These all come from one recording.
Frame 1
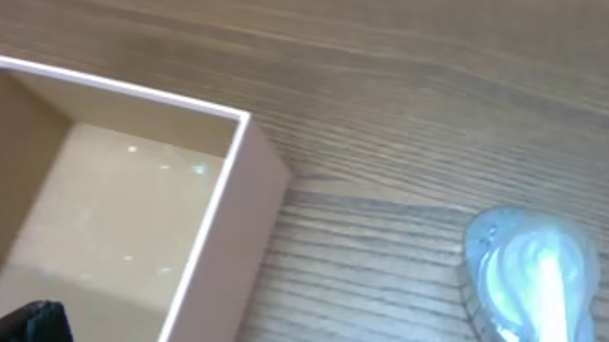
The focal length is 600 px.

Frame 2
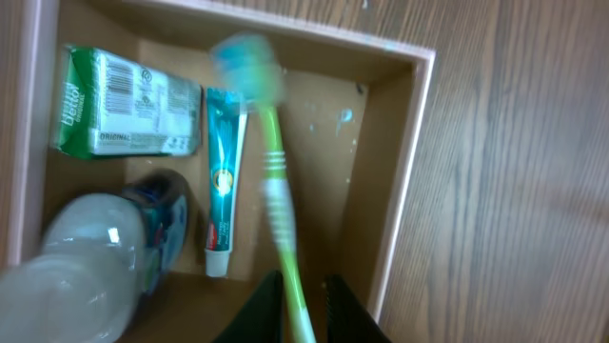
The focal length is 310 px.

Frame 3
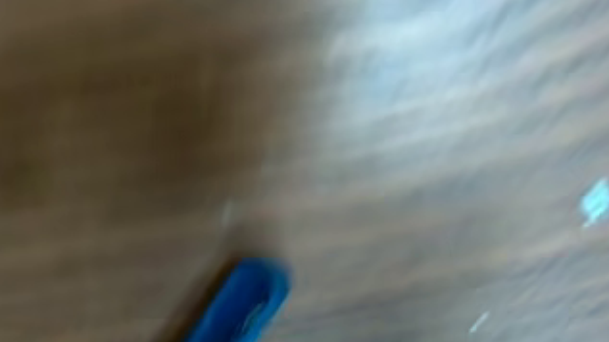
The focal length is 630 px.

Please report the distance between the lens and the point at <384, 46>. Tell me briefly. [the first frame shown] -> The point at <384, 46> sits about 43.9 cm away.
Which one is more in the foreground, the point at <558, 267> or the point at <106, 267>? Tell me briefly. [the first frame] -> The point at <558, 267> is closer to the camera.
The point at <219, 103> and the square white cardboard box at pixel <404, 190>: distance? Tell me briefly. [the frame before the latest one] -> Best guess: 15.3 cm.
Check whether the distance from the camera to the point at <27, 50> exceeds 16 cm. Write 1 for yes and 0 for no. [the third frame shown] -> 0
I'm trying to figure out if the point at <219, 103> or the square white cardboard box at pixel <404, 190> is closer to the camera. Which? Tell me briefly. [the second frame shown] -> the square white cardboard box at pixel <404, 190>
